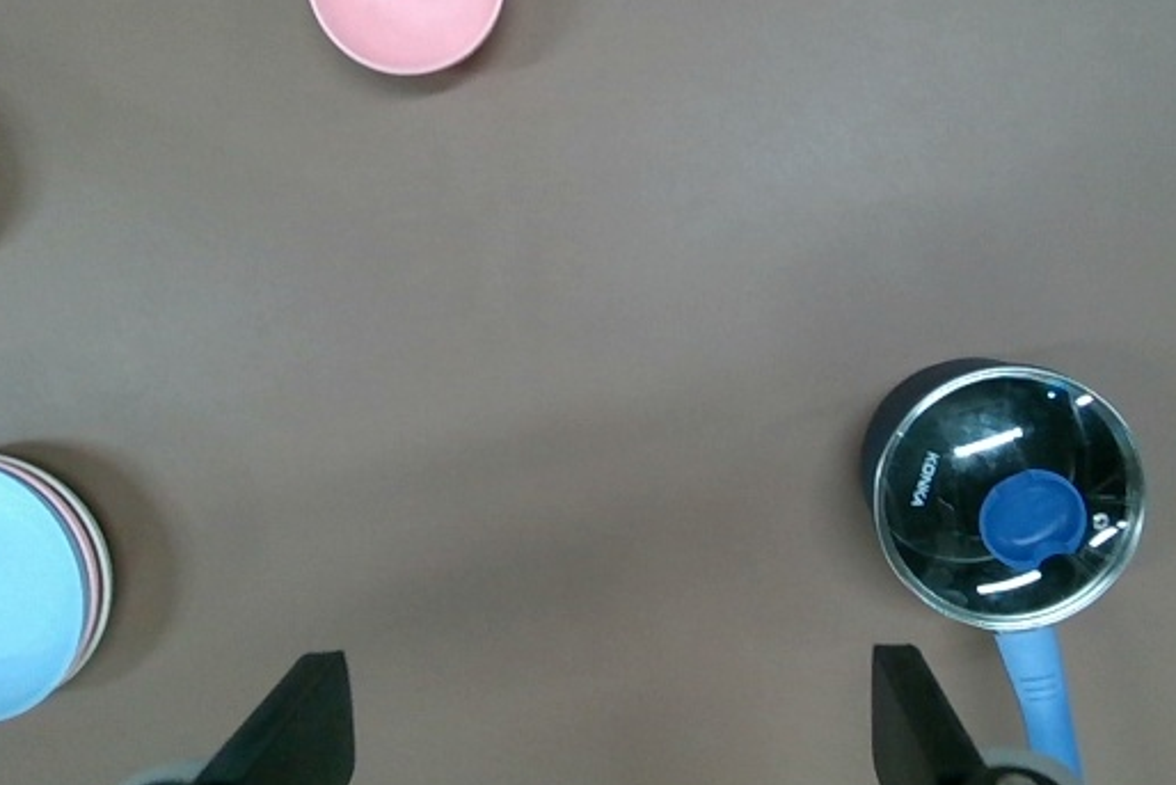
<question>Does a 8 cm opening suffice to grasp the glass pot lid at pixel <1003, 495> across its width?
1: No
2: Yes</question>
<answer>1</answer>
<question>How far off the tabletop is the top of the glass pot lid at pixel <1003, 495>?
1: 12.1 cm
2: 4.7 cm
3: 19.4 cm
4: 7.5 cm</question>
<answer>1</answer>
